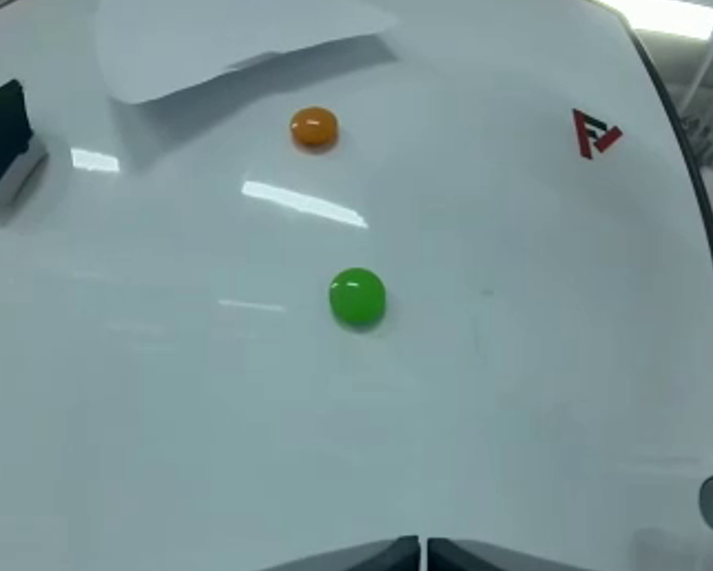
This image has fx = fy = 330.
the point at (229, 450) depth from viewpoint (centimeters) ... 15.7
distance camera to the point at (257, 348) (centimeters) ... 17.5
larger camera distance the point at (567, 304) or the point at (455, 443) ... point at (567, 304)
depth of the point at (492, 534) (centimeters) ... 14.3
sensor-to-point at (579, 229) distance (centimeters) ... 21.3
